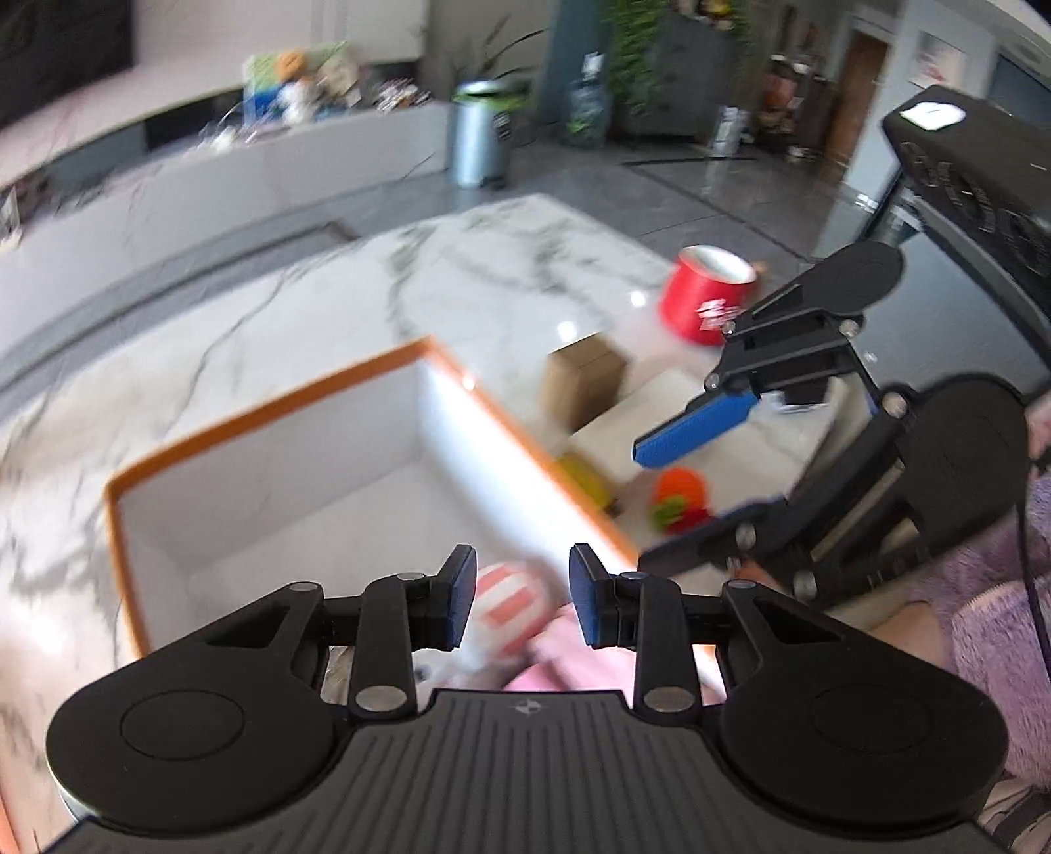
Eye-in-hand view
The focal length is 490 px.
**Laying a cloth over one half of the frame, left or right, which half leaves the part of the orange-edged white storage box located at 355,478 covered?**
Left.

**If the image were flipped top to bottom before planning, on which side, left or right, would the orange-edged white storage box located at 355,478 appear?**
Left.

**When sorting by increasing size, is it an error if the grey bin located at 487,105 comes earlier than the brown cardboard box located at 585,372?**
Yes.

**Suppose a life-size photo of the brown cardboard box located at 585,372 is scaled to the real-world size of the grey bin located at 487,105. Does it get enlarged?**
Yes.

